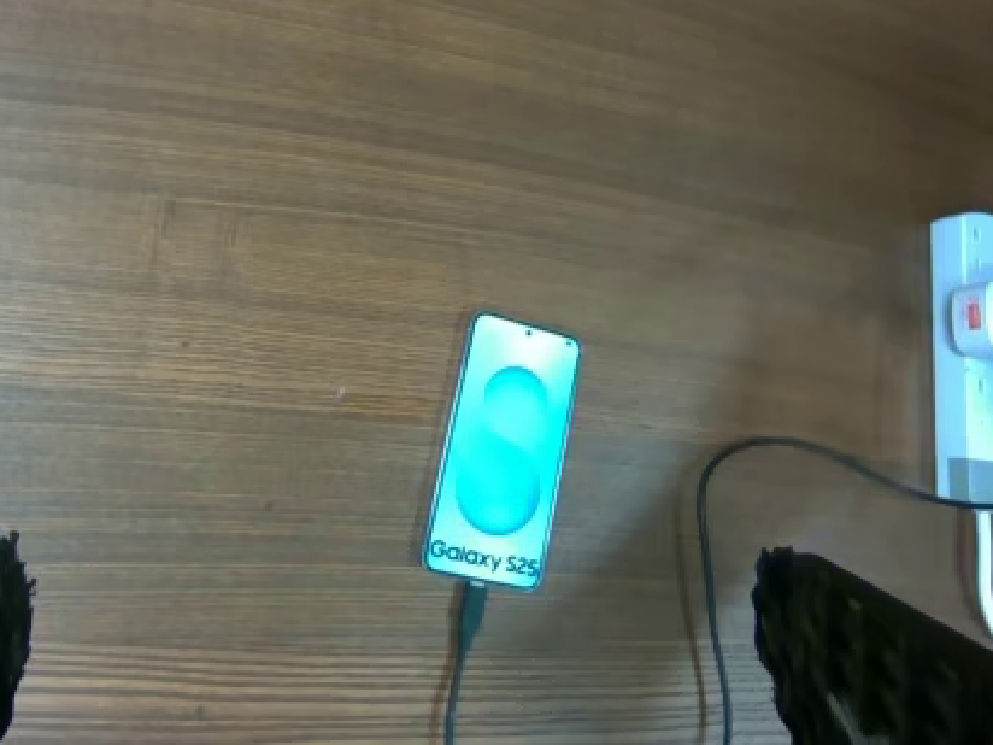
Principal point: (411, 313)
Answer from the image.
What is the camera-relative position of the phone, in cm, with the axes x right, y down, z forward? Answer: (5.8, 5.4, 44.5)
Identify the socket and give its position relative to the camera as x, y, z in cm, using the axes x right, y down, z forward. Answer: (38.9, 4.9, 53.1)
